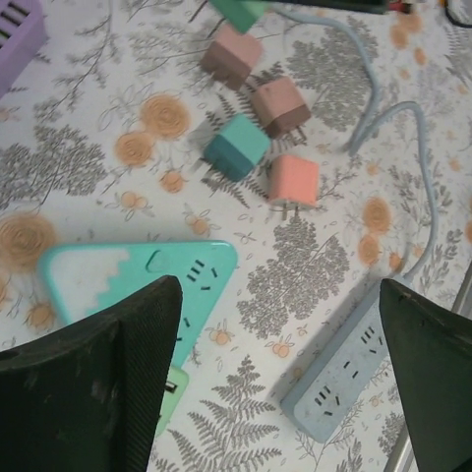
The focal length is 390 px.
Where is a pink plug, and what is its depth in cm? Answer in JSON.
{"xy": [230, 54], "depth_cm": 34.0}
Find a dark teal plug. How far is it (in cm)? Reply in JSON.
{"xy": [237, 147], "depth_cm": 32.5}
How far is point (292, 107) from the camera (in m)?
0.36
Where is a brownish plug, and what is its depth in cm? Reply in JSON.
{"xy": [279, 105], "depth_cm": 35.2}
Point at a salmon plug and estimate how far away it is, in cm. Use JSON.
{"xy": [292, 180], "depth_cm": 34.6}
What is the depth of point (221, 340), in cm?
32.3
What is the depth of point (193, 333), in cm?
28.0
